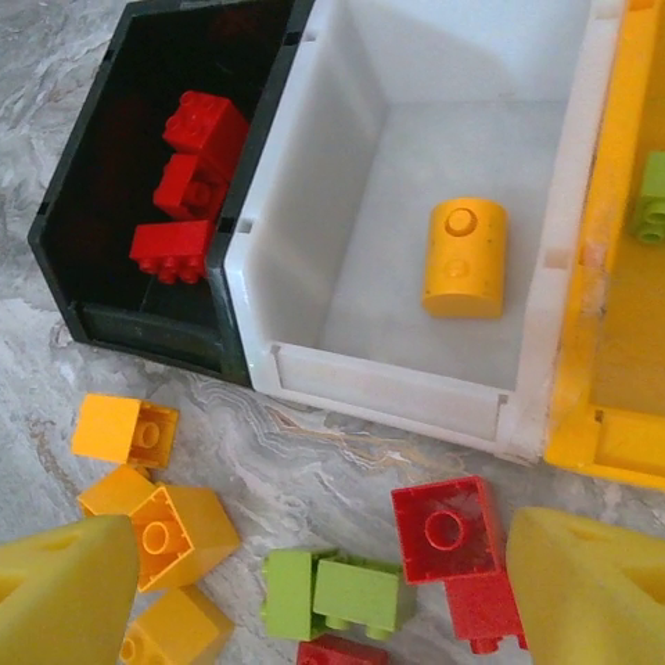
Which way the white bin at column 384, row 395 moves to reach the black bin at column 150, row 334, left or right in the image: left.
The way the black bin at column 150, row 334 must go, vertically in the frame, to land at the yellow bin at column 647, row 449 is down.
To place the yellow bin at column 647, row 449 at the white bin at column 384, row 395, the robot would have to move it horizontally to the left in the image.
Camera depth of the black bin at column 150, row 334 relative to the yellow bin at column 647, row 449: farther.
